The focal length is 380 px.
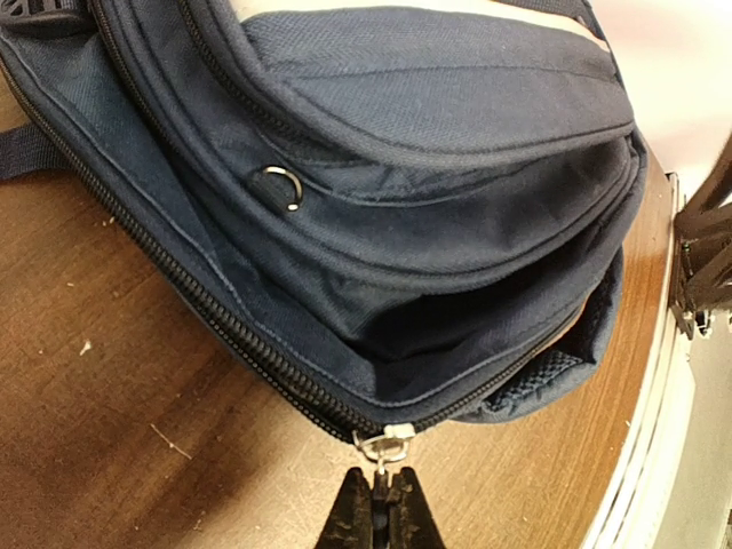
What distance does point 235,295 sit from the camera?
0.08m

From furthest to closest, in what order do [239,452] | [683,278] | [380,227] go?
[683,278], [239,452], [380,227]

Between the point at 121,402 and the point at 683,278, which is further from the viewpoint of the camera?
the point at 683,278

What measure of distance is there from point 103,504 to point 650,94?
692mm

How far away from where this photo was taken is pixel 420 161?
3.09 inches

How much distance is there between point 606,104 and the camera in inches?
5.10

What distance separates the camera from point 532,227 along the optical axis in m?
0.12

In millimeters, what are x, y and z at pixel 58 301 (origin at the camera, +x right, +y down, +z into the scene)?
(-112, 5, 104)

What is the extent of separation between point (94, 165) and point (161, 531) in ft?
0.39

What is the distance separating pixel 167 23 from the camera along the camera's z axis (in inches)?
2.69

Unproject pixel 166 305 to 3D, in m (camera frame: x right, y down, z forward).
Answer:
(-0.075, 0.007, 0.124)

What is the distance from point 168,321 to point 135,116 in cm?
7.2

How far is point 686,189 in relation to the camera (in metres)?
0.49

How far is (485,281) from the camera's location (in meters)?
0.11

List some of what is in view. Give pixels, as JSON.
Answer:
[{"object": "bag", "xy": [435, 172]}]

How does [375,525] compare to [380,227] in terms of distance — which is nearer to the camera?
[375,525]

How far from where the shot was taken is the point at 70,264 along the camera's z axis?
0.356 feet

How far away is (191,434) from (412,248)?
0.10 m
